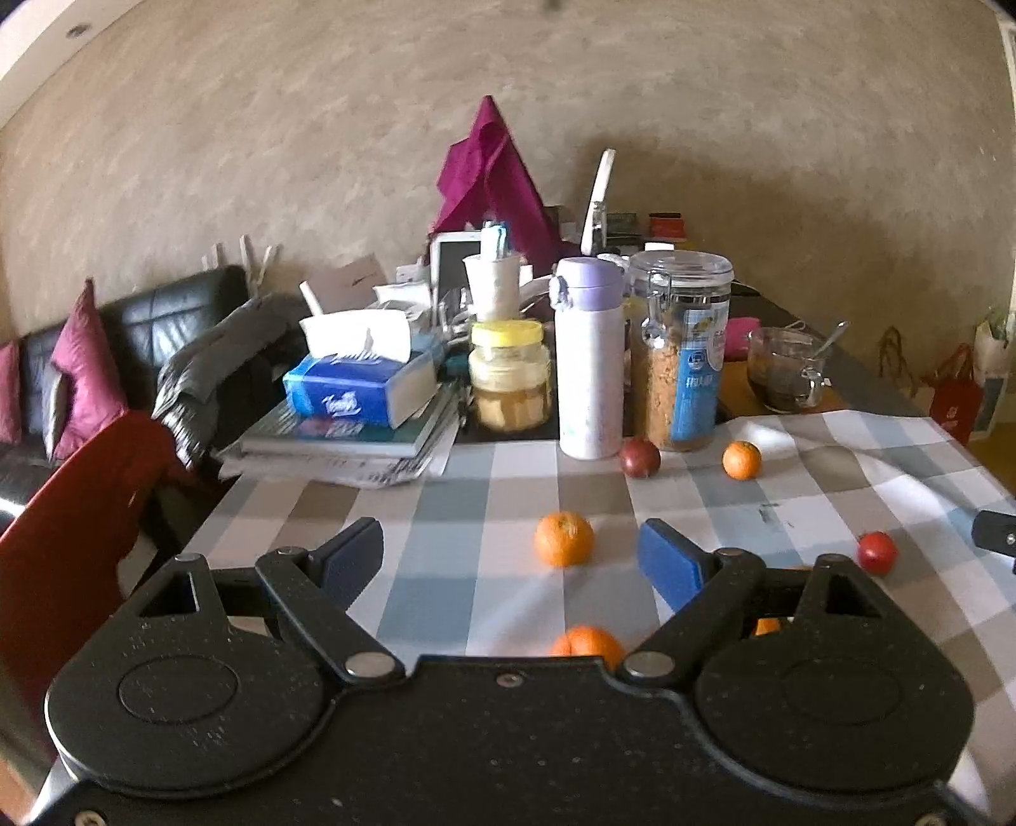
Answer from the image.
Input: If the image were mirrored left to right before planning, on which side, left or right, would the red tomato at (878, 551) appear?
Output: left
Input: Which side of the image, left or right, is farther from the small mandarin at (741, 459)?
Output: left
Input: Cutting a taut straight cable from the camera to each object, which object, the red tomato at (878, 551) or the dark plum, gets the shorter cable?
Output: the red tomato
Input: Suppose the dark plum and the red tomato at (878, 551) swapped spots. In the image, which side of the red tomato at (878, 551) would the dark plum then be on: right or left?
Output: right
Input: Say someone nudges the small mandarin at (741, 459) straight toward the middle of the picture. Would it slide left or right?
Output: left
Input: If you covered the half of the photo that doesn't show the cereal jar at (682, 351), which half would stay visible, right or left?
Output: right
